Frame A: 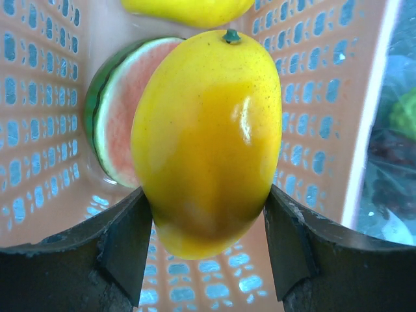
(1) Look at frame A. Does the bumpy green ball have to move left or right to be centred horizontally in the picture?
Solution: left
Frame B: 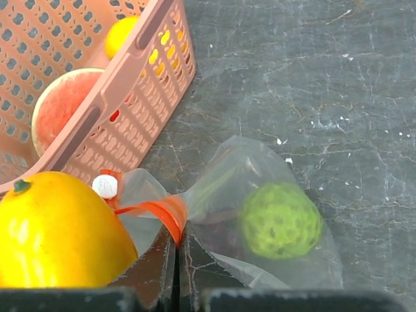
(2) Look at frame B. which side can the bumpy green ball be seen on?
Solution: right
